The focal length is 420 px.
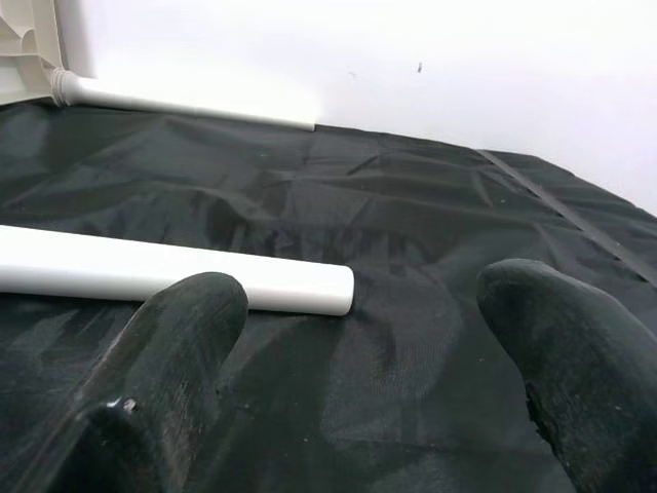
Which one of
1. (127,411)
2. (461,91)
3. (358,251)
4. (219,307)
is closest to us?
(127,411)

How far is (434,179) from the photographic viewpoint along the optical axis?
0.462m

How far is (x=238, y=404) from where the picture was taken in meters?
0.174

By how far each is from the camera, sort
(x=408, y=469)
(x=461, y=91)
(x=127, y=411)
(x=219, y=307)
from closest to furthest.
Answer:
(x=127, y=411) → (x=219, y=307) → (x=408, y=469) → (x=461, y=91)

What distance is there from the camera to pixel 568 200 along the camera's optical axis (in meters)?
0.452

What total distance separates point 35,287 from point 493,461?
0.697 feet

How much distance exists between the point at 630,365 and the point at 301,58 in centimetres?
63.8

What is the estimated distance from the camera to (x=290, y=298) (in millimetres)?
214

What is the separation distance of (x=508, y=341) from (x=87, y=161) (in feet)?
1.405

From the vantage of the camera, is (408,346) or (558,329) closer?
(558,329)

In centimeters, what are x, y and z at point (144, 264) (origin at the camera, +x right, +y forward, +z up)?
(-8.8, 19.9, -1.2)

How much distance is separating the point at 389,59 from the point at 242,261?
0.512 m

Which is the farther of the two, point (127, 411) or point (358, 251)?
point (358, 251)

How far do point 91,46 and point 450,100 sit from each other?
54.8 cm

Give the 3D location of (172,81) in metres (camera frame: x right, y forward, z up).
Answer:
(-0.239, 0.641, 0.244)

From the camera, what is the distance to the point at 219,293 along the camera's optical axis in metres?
0.084

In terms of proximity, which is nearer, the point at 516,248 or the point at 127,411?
the point at 127,411

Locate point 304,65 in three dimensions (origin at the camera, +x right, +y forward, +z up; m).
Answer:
(-0.035, 0.627, 0.263)

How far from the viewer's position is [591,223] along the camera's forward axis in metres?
0.399

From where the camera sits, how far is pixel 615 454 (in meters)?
0.061

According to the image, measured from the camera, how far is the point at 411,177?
17.98 inches

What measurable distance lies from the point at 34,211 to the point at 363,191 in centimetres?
26.6

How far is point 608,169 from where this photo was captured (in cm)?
67.2
